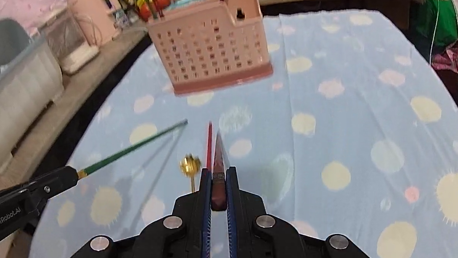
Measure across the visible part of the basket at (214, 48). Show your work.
Real size ≈ 18.1 cm
Edge pixels: (160, 58), (264, 29)
Size in pixels = √((264 - 160)² + (58 - 29)²) = 108 px
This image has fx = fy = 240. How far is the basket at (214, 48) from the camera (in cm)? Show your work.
Distance = focal length · real size / size in pixels = 240 · 18.1 / 108 = 40.2 cm
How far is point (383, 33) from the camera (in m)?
0.40
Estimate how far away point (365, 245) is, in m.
0.17
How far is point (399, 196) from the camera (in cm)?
18.6
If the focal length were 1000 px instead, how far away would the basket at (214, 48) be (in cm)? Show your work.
Distance = focal length · real size / size in pixels = 1000 · 18.1 / 108 = 167.6 cm
